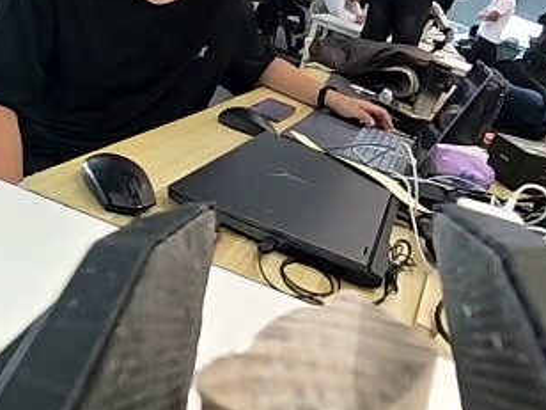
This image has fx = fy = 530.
Checking: how far is the spot at pixel x=475, y=194 from the spot at pixel x=82, y=281, in cm? Don't use digits.
=> ninety-three centimetres
Find the distance between the spot at pixel x=249, y=244 and the camera. I need it in cm. Don't use digits.
=> fifty-nine centimetres
the spot at pixel x=22, y=190 further from lens than the spot at pixel x=155, y=82
(Y/N)
=> N
The spot at pixel x=475, y=194 and the spot at pixel x=27, y=192: which is further from the camera?
=> the spot at pixel x=475, y=194
Camera-to-spot at pixel x=82, y=281 range, in cm? Don't use digits.
=> seven centimetres
Say whether the spot at pixel x=66, y=311 is located less than 3 centimetres from the camera that shot this. (Y/N)
=> N
How far are the spot at pixel x=66, y=311 and the spot at pixel x=22, y=190 from each other, in cm? Don't use digits.
=> fifty-three centimetres
